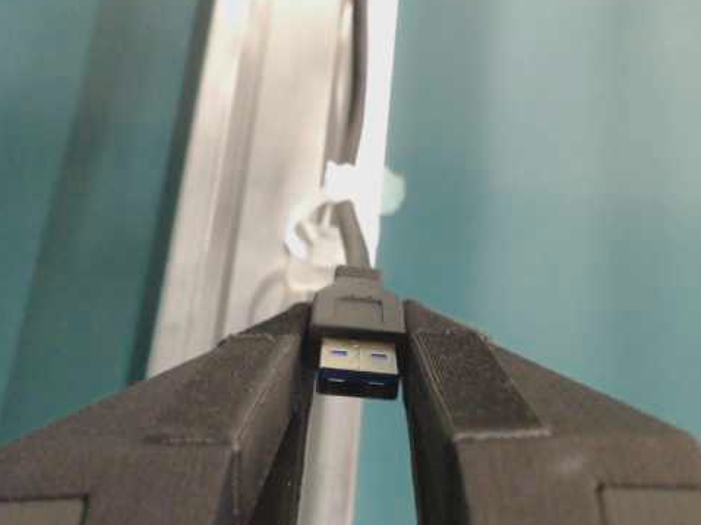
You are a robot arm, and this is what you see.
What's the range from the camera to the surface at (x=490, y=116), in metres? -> Roughly 0.329 m
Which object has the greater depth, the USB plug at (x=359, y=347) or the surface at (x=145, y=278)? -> The surface at (x=145, y=278)
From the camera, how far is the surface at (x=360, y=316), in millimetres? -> Roughly 154 mm
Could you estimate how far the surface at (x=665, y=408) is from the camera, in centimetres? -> Roughly 29.0 cm
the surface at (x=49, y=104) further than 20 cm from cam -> Yes
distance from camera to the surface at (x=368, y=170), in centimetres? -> Roughly 30.1 cm
